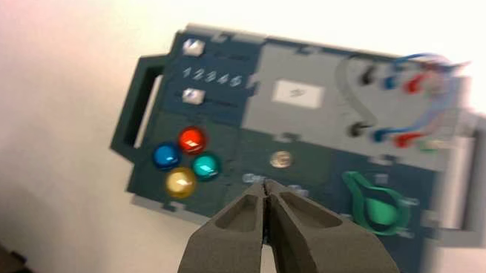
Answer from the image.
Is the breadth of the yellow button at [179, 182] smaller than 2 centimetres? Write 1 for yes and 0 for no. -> 0
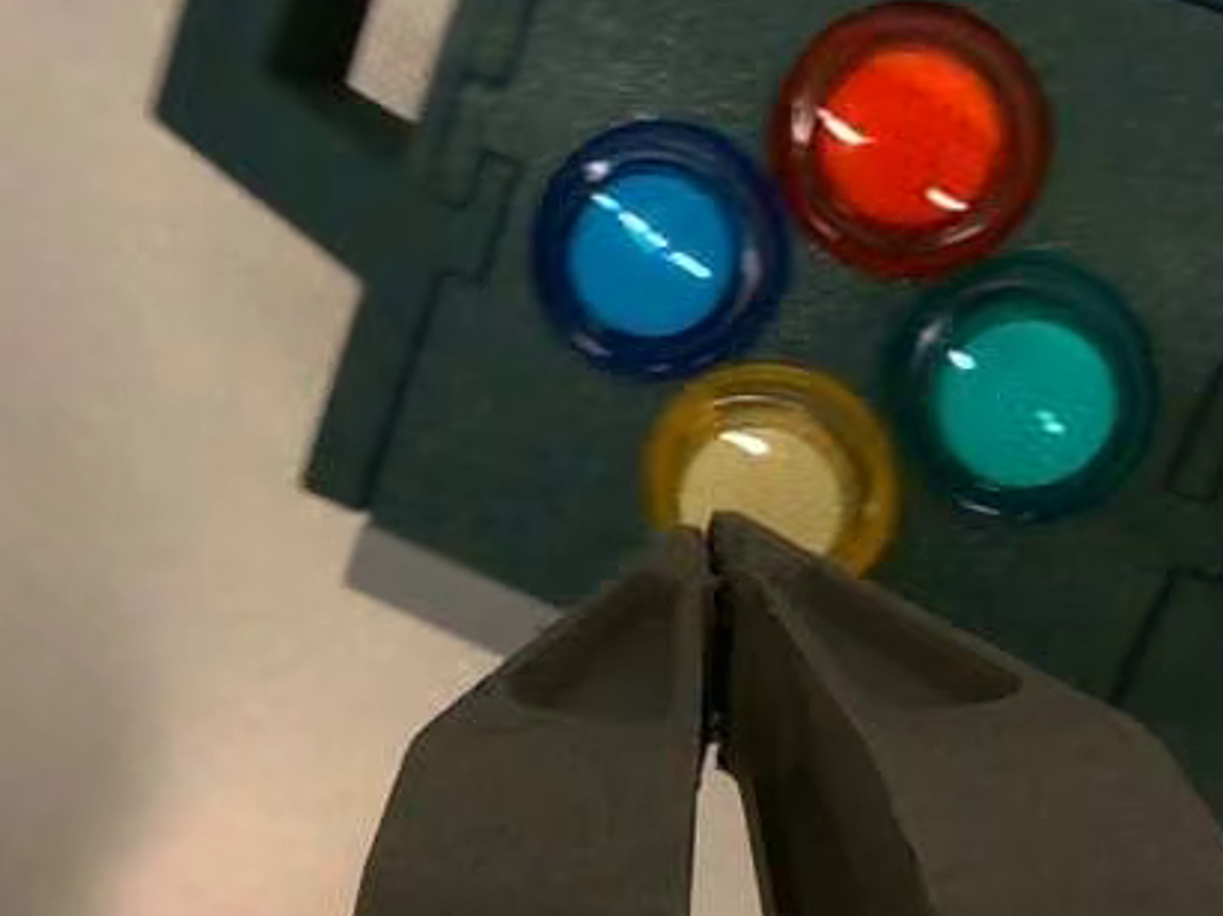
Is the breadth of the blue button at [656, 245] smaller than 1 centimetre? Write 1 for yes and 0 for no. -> 0
